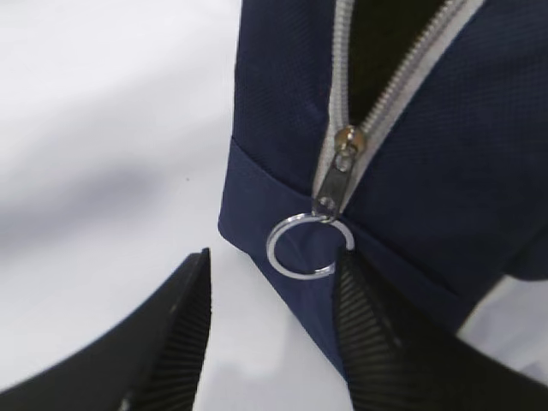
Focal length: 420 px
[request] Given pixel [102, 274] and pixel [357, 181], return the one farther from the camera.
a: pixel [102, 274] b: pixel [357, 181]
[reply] a
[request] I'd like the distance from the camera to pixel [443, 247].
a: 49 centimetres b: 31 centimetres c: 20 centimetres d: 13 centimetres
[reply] d
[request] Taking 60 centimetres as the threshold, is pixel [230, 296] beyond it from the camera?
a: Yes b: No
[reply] b
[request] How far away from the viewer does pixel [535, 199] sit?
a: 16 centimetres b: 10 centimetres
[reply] b
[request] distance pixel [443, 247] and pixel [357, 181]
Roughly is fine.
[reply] 3 centimetres
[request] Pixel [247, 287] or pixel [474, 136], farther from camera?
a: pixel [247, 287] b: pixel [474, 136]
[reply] a
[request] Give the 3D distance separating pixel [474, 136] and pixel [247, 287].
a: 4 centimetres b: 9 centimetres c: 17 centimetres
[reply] c
